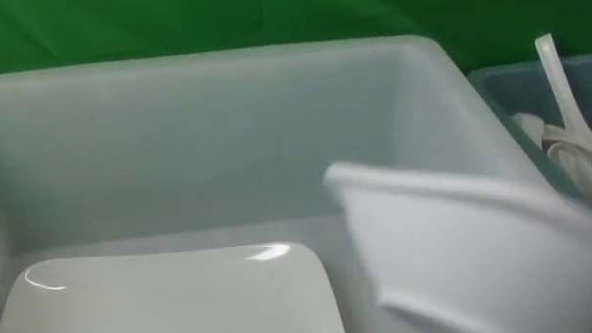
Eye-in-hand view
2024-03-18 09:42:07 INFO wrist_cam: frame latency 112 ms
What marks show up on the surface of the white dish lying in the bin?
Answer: The dish is plain and glossy, with bright glints of reflected light near its corners.
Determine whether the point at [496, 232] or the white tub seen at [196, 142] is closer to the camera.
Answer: point at [496, 232]
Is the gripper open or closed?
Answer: I can't tell, because no gripper fingers can be clearly made out in this photo.
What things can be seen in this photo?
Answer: There is a pale plastic bin with a white dish in it, a blurry white object in front, a second bin holding white items, and a green backdrop.
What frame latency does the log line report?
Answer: The log line reports a frame latency of 112 ms.
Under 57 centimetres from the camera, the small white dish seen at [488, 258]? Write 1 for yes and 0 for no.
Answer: 1
